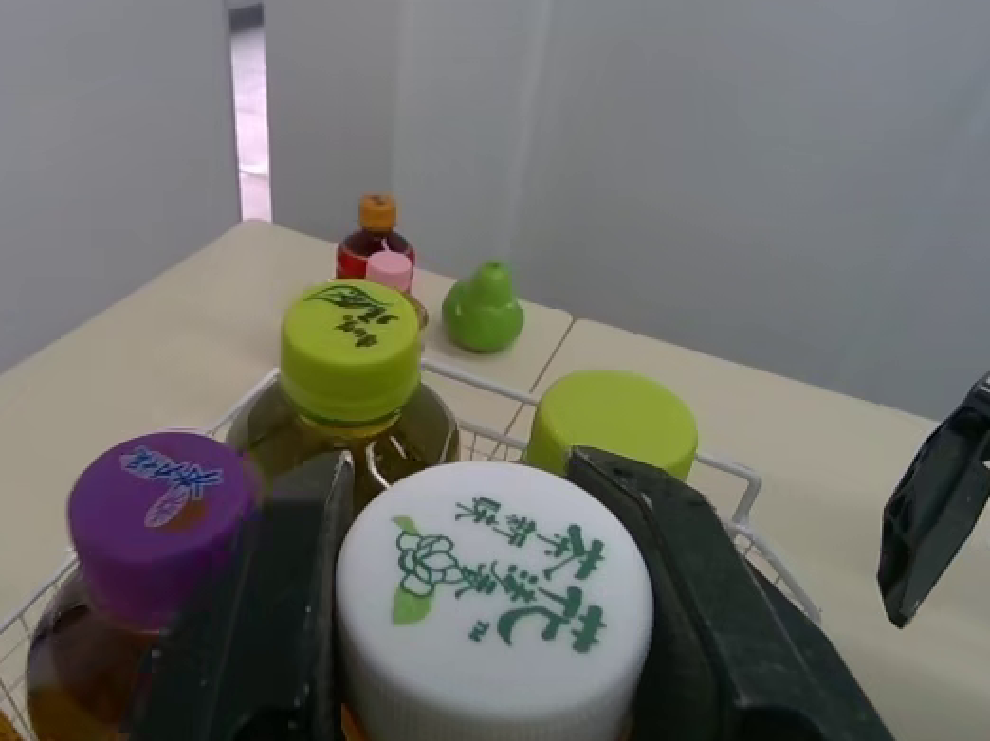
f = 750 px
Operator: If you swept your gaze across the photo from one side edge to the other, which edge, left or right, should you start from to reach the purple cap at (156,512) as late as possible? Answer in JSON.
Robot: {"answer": "right"}
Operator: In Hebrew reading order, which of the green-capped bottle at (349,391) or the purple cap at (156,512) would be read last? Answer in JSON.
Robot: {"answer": "the purple cap"}
